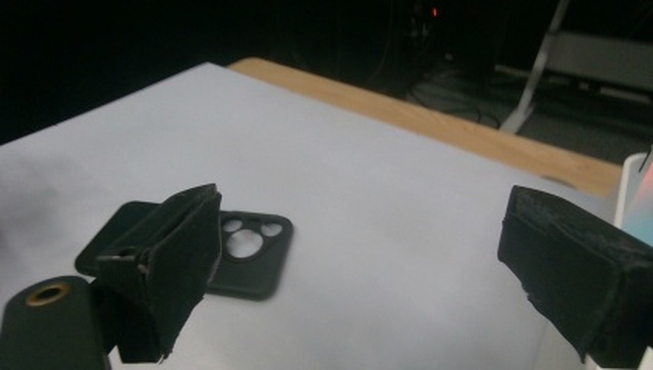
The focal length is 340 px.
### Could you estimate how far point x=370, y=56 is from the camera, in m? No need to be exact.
Its depth is about 1.50 metres.

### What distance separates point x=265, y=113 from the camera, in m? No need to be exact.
The camera is 0.45 metres from point x=265, y=113.

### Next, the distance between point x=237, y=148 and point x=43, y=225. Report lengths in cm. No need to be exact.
20 centimetres or so.

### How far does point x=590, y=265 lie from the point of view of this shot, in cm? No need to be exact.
Depth: 6 centimetres.

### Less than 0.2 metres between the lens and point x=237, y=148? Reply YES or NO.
NO.

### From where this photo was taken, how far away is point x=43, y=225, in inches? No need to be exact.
The depth is 12 inches.

